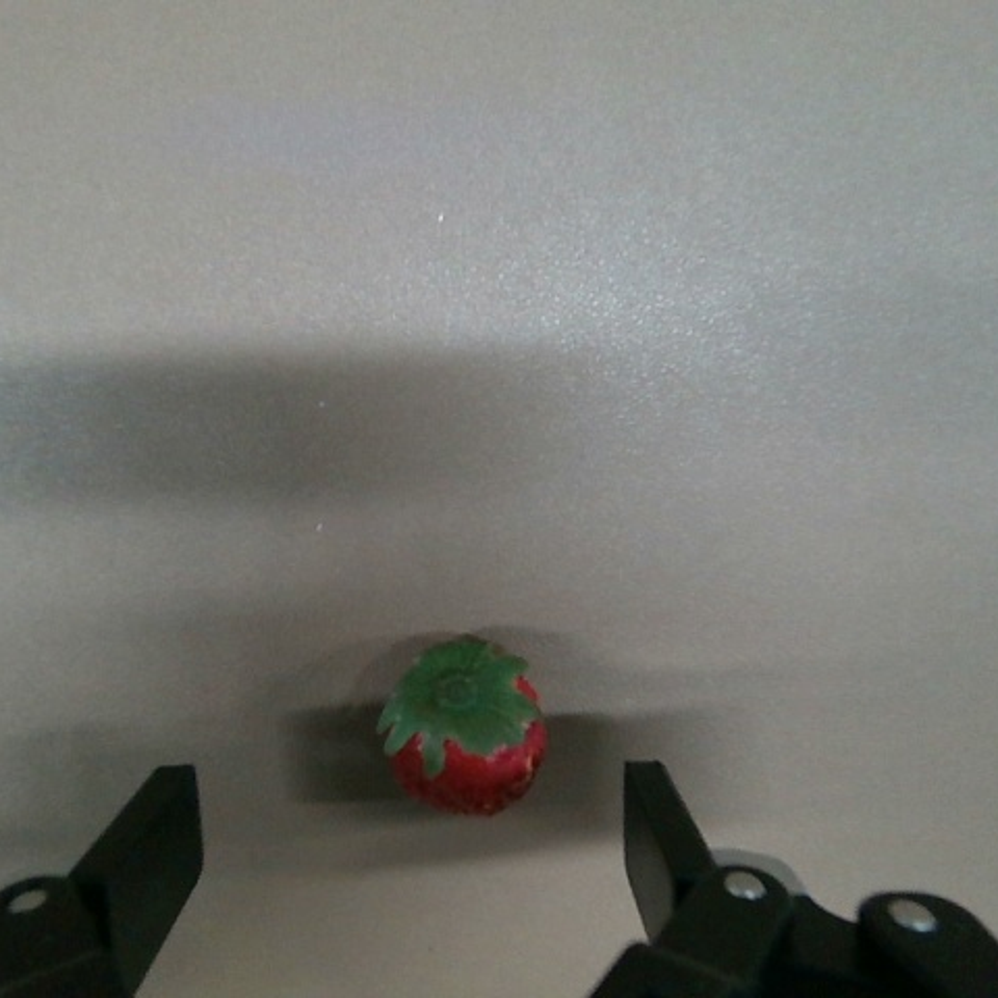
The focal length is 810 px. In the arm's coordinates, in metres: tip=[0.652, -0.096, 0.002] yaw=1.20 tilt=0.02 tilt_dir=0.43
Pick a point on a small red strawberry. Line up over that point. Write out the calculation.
Small red strawberry: pixel (464, 722)
Spot straight below the gripper: (414, 792)
Gap right in the image ≈ 0.010 m
Gap up in the image ≈ 0.021 m
Image right, in the arm's axes = (cos(yaw), sin(yaw)) = (cos(1.20), sin(1.20)) = (0.362, 0.932)
Image up, in the arm's axes = (-sin(yaw), cos(yaw)) = (-0.932, 0.362)
Move = gap right · image right + gap up · image up = 0.010 · (0.362, 0.932) + 0.021 · (-0.932, 0.362) = (-0.016, 0.017) m
Goal = tip + move = (0.652, -0.096) + (-0.016, 0.017) = (0.636, -0.079) m
Length of the move = √((-0.016)² + 0.017²) = 0.023 m
Lined up to begin with (within 0.02 m)? 0.023 ≥ 0.02, so no
